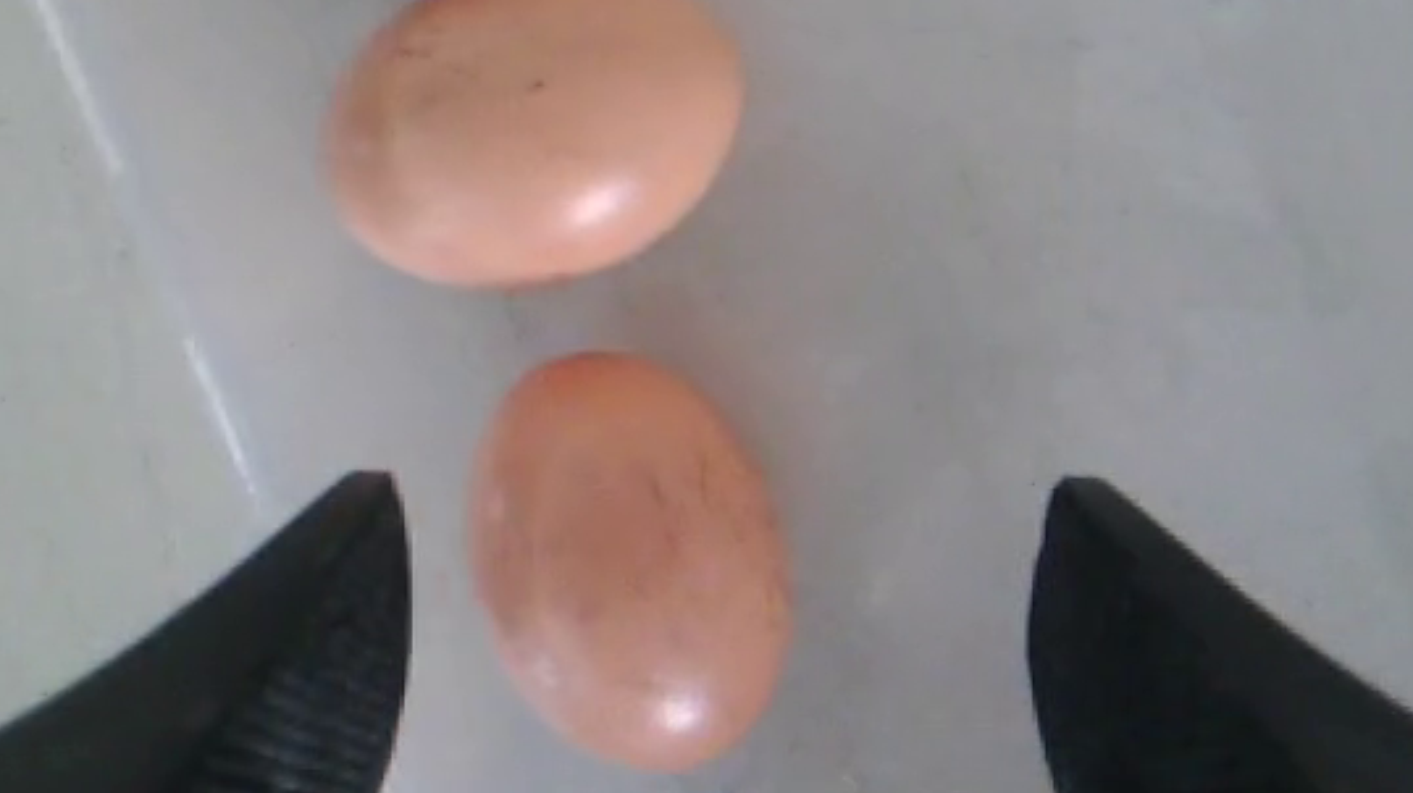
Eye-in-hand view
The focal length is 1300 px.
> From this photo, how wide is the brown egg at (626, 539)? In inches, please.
1.5
